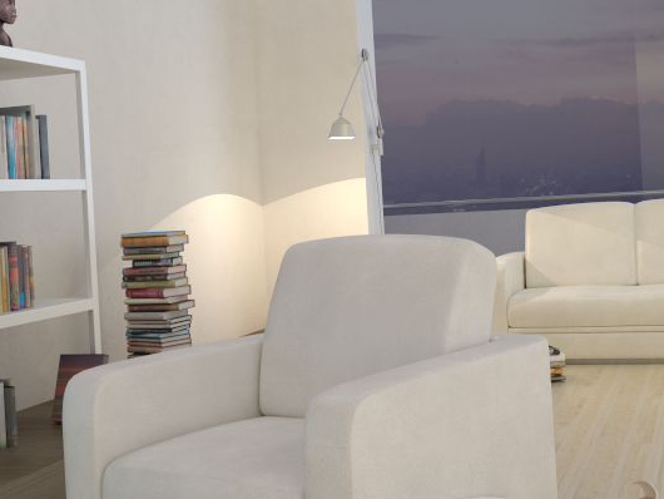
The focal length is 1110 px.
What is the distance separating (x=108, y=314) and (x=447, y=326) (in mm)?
2913

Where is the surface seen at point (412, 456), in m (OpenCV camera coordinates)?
(0.17, 0.43, 2.35)

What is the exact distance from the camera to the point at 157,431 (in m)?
2.84

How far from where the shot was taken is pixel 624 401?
494 centimetres

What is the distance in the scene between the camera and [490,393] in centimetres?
260

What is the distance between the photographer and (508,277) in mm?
6179

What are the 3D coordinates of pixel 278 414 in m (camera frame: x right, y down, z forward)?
(-0.15, 0.45, 3.06)

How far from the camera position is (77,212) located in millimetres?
5088

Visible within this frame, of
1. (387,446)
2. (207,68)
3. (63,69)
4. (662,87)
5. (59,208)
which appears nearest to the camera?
(387,446)

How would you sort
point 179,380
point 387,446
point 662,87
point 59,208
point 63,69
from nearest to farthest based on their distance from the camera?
1. point 387,446
2. point 179,380
3. point 63,69
4. point 59,208
5. point 662,87

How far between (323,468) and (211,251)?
14.0 feet

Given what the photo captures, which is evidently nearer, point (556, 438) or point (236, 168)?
point (556, 438)

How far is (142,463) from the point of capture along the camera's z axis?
8.61ft

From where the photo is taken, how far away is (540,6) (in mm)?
14673

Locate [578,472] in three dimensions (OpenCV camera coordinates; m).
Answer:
(0.83, 0.75, 3.78)

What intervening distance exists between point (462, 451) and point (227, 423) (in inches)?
30.9

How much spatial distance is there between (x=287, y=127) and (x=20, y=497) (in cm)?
400

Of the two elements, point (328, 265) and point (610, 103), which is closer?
point (328, 265)

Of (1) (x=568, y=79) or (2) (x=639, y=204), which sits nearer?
(2) (x=639, y=204)

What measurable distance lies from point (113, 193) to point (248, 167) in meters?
1.69

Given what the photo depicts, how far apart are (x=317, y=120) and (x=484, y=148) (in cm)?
770

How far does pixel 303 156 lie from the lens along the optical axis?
23.1 feet

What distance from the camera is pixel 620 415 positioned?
4651 mm
